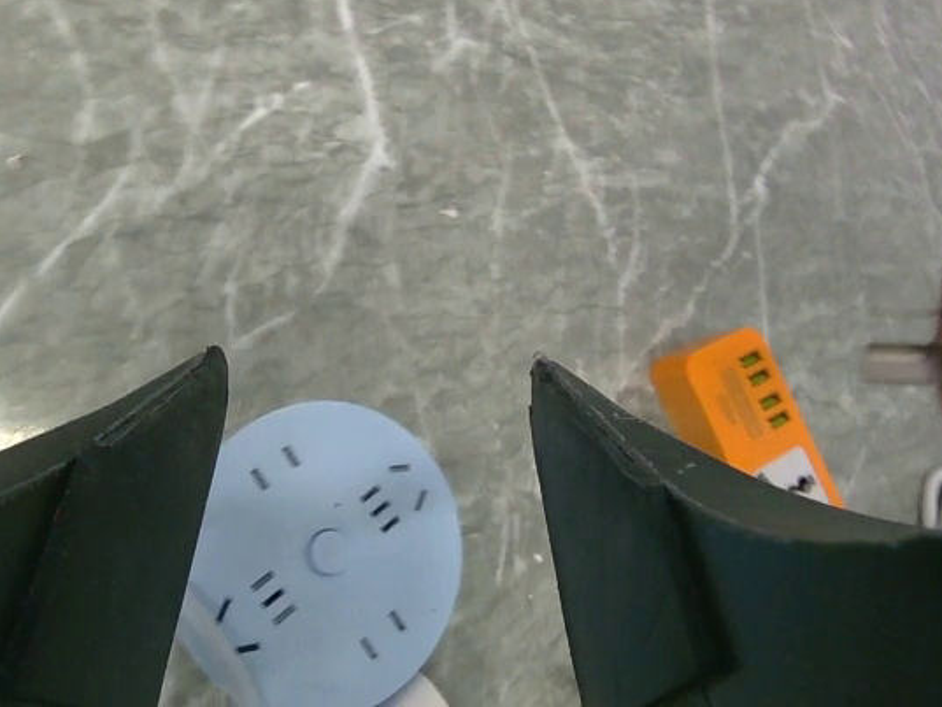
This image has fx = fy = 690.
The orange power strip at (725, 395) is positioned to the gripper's right.
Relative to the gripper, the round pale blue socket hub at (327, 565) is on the left.
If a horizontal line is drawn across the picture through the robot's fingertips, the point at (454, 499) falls below it.
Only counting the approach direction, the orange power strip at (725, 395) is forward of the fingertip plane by 8.7 cm.
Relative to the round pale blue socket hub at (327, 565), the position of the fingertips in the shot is higher.
